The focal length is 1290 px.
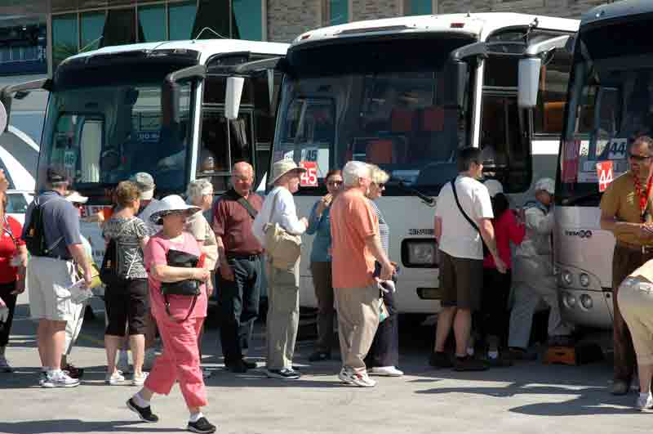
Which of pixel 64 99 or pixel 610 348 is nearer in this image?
pixel 610 348

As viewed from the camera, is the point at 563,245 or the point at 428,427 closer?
the point at 428,427

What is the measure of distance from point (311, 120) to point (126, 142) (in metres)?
2.47

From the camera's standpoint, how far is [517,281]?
11.4m

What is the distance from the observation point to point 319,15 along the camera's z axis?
27953 mm

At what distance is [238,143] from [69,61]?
7.04 feet

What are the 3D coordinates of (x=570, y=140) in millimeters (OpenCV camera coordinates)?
(2035, -641, 10766)

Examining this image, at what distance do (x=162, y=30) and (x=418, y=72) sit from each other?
69.1ft

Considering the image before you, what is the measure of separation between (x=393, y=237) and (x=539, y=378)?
6.54 ft

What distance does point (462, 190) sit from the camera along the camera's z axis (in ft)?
34.7

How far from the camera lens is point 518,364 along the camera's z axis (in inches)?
440

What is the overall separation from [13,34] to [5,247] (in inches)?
1041

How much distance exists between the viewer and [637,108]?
1030 cm

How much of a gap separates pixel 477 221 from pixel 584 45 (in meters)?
1.75

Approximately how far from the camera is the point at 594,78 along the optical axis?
10.7 m

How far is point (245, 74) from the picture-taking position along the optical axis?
46.5 ft

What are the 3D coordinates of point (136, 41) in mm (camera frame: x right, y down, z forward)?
(-4766, -4407, 32375)

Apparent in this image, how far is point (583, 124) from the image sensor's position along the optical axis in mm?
10719

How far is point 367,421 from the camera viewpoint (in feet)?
28.5

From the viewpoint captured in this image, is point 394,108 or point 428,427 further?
point 394,108

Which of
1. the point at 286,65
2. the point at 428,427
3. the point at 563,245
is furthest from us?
the point at 286,65

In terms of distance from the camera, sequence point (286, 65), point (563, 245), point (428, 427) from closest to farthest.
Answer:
point (428, 427)
point (563, 245)
point (286, 65)

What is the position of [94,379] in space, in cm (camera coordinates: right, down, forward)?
(-191, 134, 1062)
